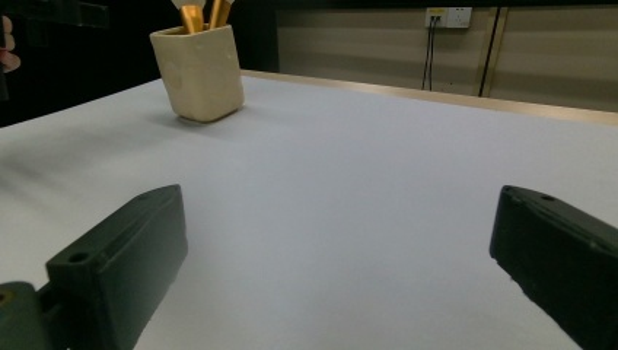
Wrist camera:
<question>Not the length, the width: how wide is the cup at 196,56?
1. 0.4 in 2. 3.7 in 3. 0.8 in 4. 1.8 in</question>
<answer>2. 3.7 in</answer>
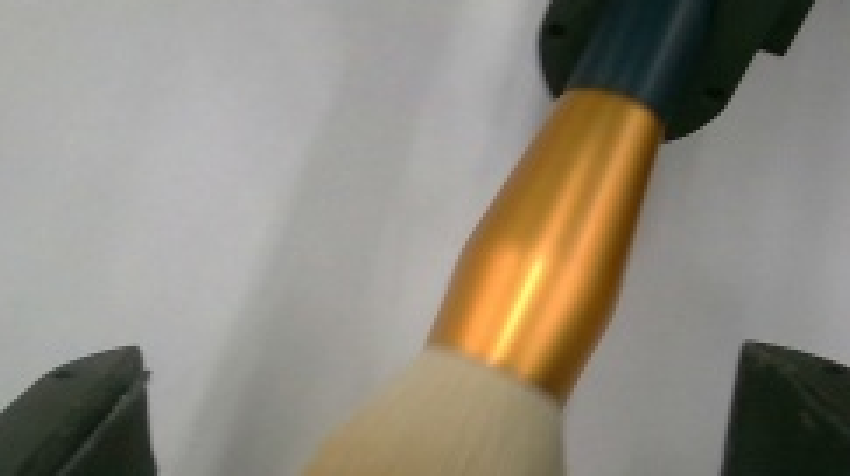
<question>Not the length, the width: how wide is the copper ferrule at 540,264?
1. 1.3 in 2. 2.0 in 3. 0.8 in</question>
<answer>3. 0.8 in</answer>
